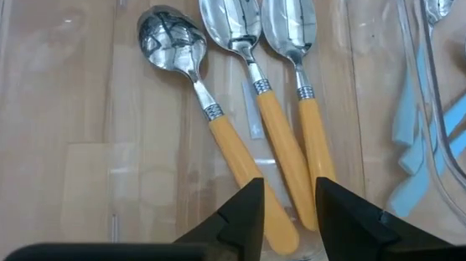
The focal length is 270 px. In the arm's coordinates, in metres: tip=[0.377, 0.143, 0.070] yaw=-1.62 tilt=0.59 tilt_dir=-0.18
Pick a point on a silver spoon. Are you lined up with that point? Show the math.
Silver spoon: pixel (173, 43)
Where the gripper would land: (271, 192)
Error right in the image: about -0.068 m
Error up in the image: about 0.098 m
Image right, in the arm's axes = (cos(yaw), sin(yaw)) = (cos(-1.62), sin(-1.62)) = (-0.049, -0.999)
Image up, in the arm's axes = (-sin(yaw), cos(yaw)) = (0.999, -0.049)
Move = error right * image right + error up * image up = -0.068 * (-0.049, -0.999) + 0.098 * (0.999, -0.049) = (0.101, 0.063) m
New position = tip + move = (0.377, 0.143) + (0.101, 0.063) = (0.478, 0.206) m
Length of the move = sqrt(0.101^2 + 0.063^2) = 0.119 m
Lined up (within 0.02 m)? 0.119 >= 0.02, so no
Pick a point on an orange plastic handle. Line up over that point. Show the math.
Orange plastic handle: pixel (318, 152)
Where the gripper would land: (271, 192)
Error right in the image: about 0.030 m
Error up in the image: about 0.025 m
Image right, in the arm's axes = (cos(yaw), sin(yaw)) = (cos(-1.62), sin(-1.62)) = (-0.049, -0.999)
Image up, in the arm's axes = (-sin(yaw), cos(yaw)) = (0.999, -0.049)
Move = error right * image right + error up * image up = 0.030 * (-0.049, -0.999) + 0.025 * (0.999, -0.049) = (0.024, -0.031) m
New position = tip + move = (0.377, 0.143) + (0.024, -0.031) = (0.401, 0.112) m
Length of the move = sqrt(0.024^2 + (-0.031)^2) = 0.039 m
Lined up to begin with (within 0.02 m)? 0.039 >= 0.02, so no
